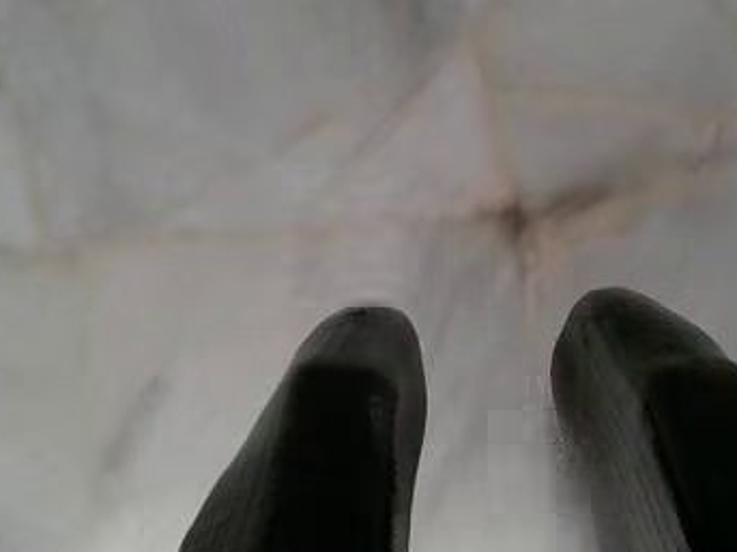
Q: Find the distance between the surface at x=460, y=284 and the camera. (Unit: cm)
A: Around 68.3 centimetres
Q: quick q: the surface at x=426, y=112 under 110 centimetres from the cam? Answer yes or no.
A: Yes
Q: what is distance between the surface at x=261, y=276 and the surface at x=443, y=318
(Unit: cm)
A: Around 15.4 centimetres
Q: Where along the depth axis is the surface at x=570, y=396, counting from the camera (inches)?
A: Around 3.7 inches
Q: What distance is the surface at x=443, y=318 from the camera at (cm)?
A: Around 68.5 centimetres
